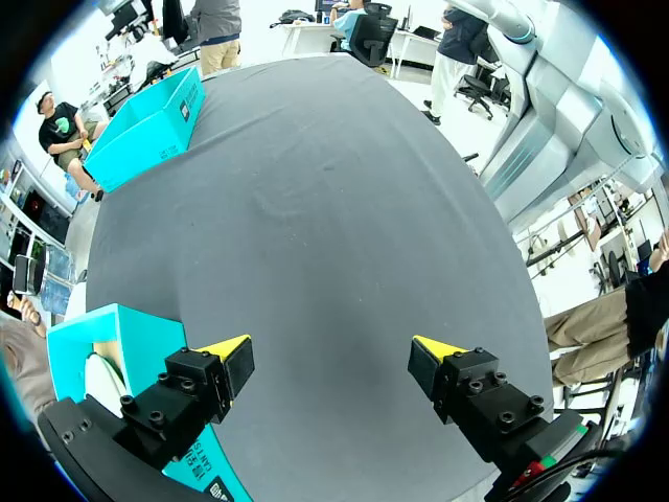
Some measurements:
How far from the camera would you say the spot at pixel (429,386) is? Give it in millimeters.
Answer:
about 79 millimeters
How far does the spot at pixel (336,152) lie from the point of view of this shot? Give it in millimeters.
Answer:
about 416 millimeters
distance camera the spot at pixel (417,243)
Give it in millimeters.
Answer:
about 347 millimeters
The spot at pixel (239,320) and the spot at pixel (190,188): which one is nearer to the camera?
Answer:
the spot at pixel (239,320)
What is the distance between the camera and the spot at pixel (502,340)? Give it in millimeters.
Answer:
about 288 millimeters
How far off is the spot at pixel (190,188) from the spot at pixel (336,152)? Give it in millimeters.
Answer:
about 307 millimeters
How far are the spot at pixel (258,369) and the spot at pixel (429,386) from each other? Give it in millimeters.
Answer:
about 248 millimeters
